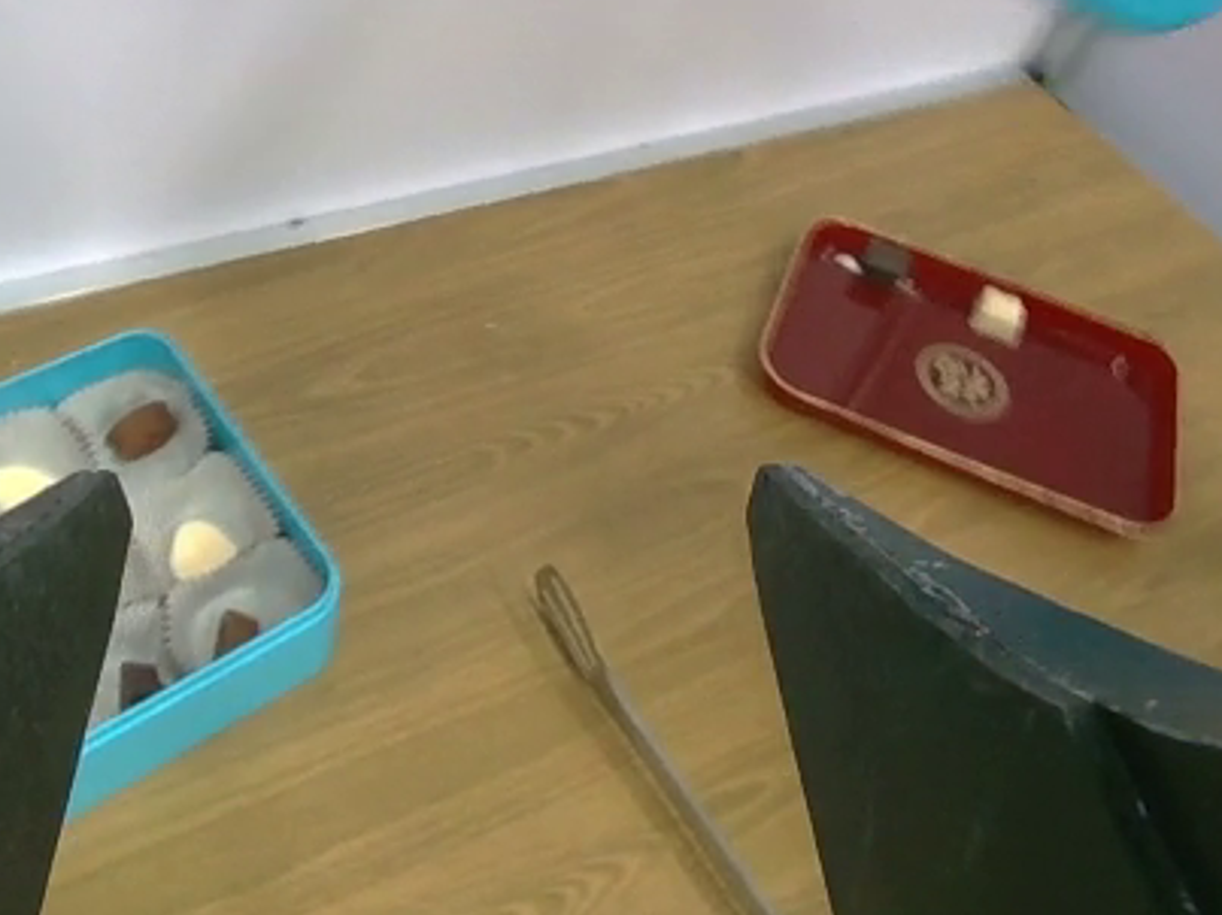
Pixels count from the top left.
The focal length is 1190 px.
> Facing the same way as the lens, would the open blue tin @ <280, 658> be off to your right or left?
left
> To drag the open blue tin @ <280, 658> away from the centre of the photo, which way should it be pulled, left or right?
left
